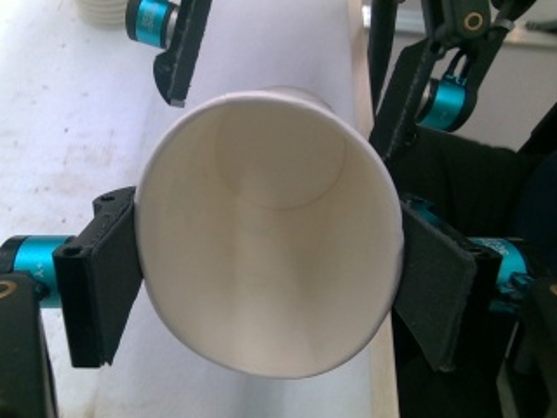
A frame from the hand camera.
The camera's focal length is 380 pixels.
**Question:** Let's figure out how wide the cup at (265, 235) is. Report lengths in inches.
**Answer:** 2.5

